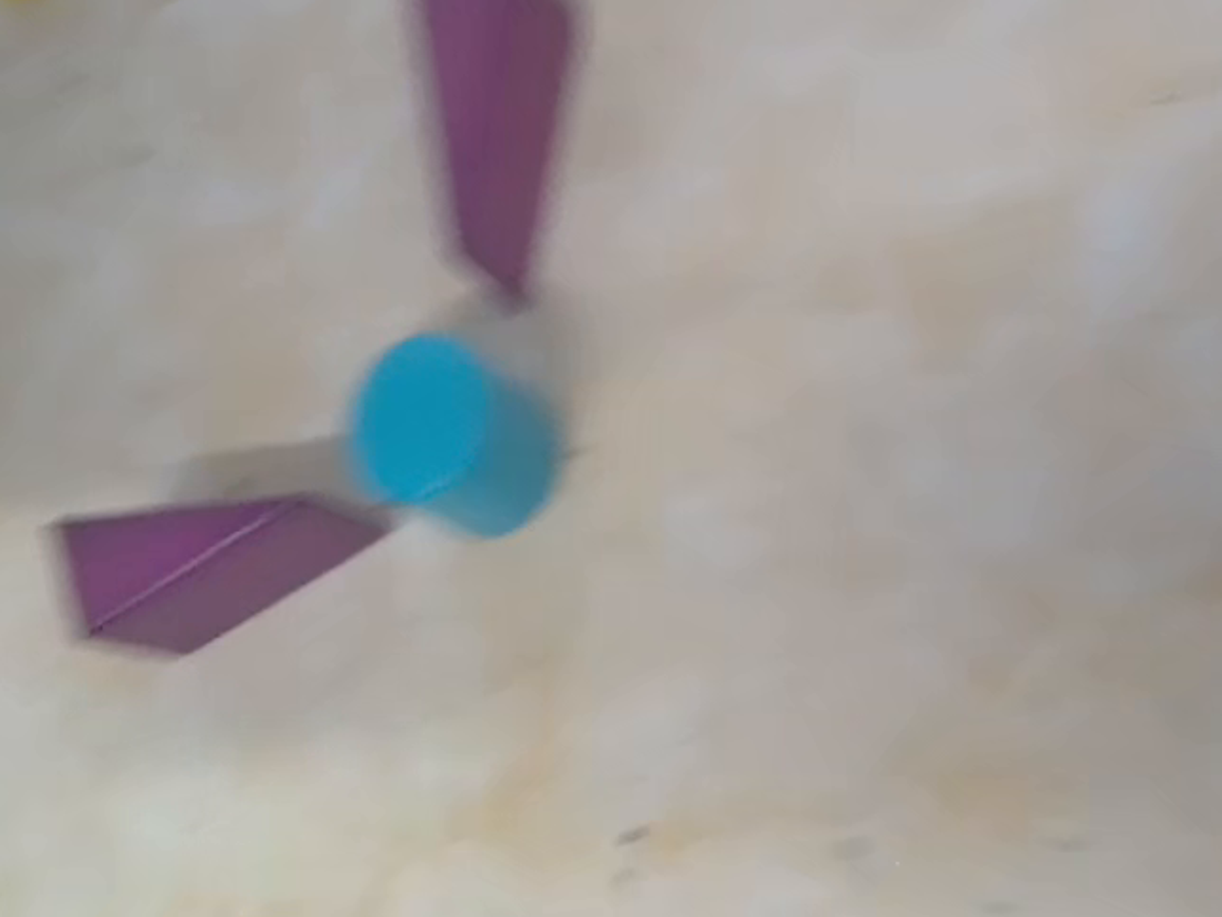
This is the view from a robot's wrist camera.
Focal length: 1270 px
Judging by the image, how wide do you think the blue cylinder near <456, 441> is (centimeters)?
2.6 centimeters
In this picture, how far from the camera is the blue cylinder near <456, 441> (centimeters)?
Close to 21.4 centimeters.
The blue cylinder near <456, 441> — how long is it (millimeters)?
Best guess, 37 millimeters.
